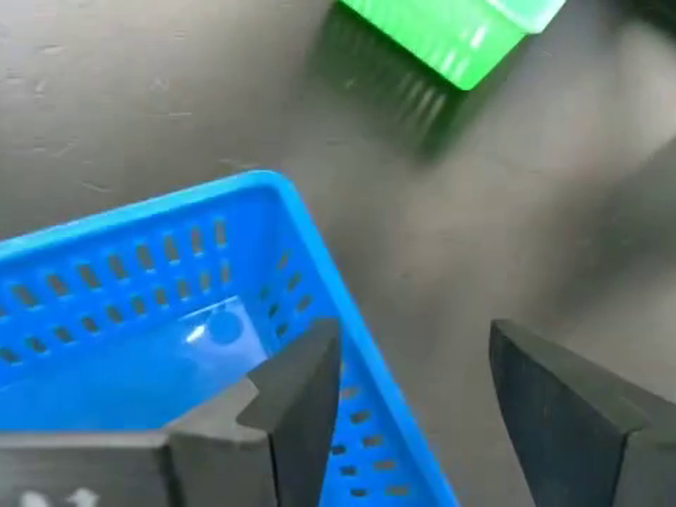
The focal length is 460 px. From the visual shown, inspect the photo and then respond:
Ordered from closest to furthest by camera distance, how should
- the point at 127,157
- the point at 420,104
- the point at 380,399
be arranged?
the point at 380,399 → the point at 127,157 → the point at 420,104

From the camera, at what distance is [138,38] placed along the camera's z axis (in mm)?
202

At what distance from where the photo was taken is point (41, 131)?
0.177m

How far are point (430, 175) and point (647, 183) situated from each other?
13.4cm

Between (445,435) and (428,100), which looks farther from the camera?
(428,100)

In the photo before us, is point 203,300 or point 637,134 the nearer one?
point 203,300

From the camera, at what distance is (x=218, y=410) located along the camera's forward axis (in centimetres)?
6.3

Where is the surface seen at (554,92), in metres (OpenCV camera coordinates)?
(0.124, -0.093, 0.252)

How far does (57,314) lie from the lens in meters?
0.127

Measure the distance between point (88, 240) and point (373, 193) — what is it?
4.59 inches

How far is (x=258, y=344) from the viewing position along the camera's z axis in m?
0.159

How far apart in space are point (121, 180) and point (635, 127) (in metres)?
0.274

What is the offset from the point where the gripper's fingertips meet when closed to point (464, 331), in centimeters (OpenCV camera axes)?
(3.2, 1.1, 7.3)

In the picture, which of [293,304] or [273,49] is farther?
[273,49]

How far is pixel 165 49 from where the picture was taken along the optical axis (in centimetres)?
20.3

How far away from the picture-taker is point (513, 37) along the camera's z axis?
0.645 feet

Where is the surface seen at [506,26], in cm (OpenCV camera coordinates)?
(7.4, -10.0, 19.4)

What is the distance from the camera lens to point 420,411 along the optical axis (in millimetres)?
164

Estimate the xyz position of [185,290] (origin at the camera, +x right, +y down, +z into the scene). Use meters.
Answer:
(-0.047, 0.012, 0.147)

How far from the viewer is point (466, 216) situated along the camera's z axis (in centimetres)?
20.4

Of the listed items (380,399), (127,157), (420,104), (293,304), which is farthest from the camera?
(420,104)

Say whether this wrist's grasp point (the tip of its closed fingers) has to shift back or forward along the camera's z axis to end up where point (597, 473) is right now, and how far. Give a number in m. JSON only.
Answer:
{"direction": "back", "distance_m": 0.047}

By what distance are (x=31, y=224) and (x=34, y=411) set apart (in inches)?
2.47

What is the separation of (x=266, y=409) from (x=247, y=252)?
0.283ft

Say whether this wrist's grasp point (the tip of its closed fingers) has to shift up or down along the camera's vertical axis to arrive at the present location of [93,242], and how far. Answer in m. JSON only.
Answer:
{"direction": "up", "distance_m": 0.023}

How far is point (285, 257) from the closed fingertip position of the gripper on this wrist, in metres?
0.048

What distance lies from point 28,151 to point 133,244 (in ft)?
0.289
